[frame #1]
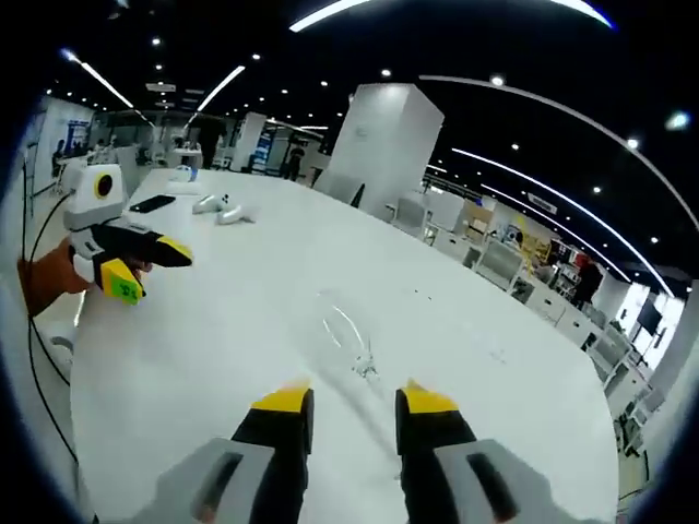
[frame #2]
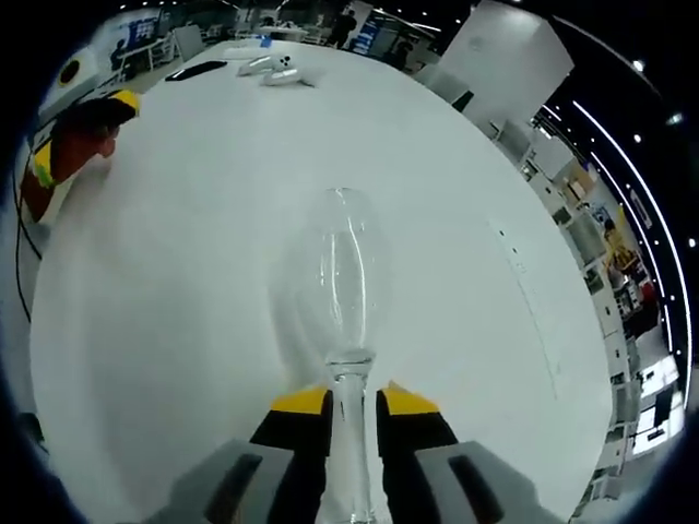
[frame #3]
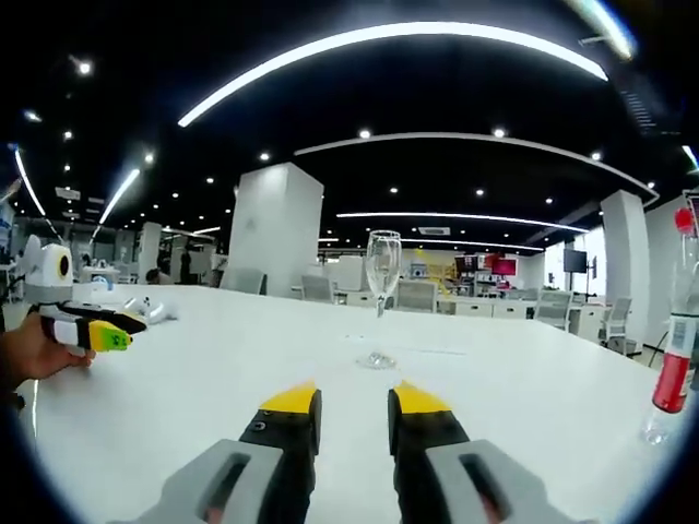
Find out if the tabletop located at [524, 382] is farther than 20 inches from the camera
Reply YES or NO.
NO.
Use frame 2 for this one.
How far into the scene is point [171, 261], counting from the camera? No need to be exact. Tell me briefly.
Around 5 inches.
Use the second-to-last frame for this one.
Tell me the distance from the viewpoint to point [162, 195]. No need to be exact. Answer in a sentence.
It's about 6 inches away.
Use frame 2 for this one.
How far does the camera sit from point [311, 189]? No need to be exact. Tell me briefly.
Roughly 8 inches.
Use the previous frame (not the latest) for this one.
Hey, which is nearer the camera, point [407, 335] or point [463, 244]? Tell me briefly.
Going with point [407, 335].
